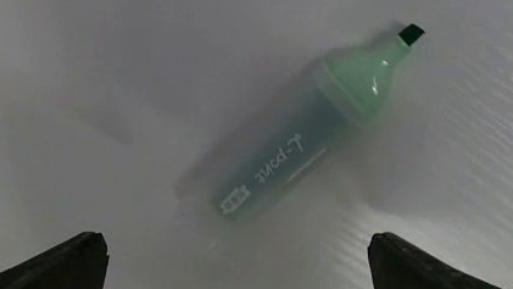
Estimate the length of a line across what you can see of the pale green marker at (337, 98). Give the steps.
Actual size: about 9.1 cm
Opposite edges: (222, 215), (412, 24)
Size in pixels = sqrt((412 - 222)^2 + (215 - 24)^2) = 269 px
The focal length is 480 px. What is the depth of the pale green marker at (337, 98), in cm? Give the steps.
Depth = focal length * actual size / size in pixels = 480 * 9.1 / 269 = 16.2 cm
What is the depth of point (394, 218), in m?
0.164
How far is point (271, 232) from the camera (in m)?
0.178
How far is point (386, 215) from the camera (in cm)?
16.4
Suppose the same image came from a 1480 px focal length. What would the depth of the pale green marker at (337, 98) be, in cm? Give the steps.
Depth = focal length * actual size / size in pixels = 1480 * 9.1 / 269 = 50.1 cm
